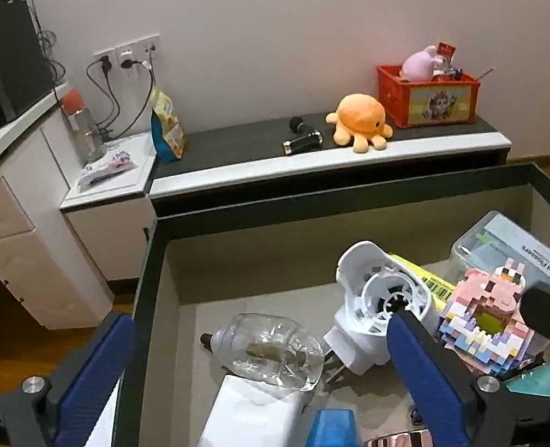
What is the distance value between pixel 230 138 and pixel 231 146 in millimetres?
60

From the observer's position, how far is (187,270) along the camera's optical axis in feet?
0.689

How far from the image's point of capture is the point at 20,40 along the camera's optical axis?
0.701 metres

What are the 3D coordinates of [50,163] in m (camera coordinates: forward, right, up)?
(0.846, -0.680, 0.183)

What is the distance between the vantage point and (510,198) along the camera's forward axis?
8.17 inches

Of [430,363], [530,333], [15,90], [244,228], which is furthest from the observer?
[15,90]

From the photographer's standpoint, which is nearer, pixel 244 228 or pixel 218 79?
pixel 244 228

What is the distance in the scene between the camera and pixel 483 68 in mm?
1105

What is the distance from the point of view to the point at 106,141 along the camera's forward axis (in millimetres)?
1125

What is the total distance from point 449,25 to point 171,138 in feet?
3.641

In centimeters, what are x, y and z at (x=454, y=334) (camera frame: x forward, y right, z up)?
(13.7, 8.5, -5.2)

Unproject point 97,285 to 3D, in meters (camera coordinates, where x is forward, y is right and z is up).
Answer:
(1.034, -0.609, -0.215)

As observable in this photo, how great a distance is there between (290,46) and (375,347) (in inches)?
43.13

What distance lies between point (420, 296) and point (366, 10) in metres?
1.144

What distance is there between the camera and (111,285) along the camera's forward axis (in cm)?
111.7

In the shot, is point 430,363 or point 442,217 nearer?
point 430,363

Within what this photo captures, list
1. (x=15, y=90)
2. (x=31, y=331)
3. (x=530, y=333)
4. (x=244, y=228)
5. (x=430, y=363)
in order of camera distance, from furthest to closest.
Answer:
(x=31, y=331)
(x=15, y=90)
(x=244, y=228)
(x=530, y=333)
(x=430, y=363)

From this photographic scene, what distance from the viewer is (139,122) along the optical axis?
1.109m

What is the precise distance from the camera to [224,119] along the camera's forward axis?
3.825ft

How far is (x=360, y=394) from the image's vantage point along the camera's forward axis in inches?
6.08

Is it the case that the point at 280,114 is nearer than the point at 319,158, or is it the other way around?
the point at 319,158

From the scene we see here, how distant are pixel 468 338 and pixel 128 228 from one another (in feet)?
3.190

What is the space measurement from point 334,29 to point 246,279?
1.065 meters
